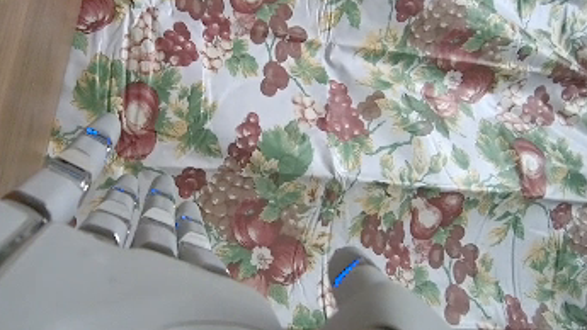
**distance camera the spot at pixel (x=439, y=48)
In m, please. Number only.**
0.65

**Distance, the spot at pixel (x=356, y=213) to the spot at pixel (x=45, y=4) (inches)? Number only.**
18

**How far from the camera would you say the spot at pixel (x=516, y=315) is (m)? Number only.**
0.68

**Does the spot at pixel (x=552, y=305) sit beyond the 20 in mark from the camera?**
Yes

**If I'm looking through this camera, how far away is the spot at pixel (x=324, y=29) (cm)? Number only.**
59

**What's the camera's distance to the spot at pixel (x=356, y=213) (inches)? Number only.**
23

